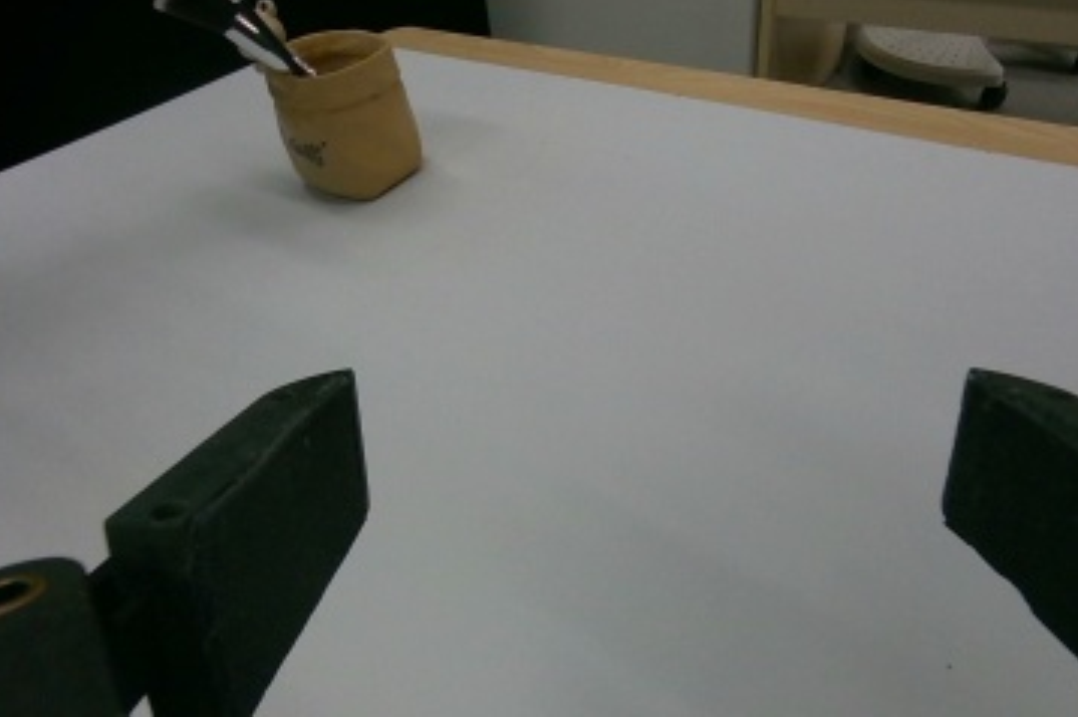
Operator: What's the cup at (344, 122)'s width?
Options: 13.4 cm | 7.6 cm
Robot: 7.6 cm
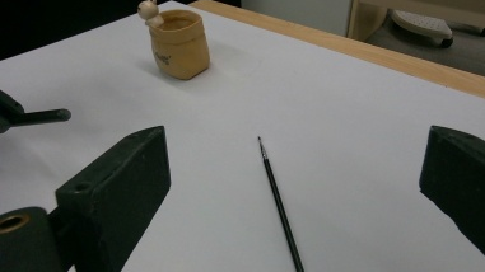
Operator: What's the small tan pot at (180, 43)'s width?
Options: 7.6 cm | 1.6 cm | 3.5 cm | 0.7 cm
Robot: 7.6 cm
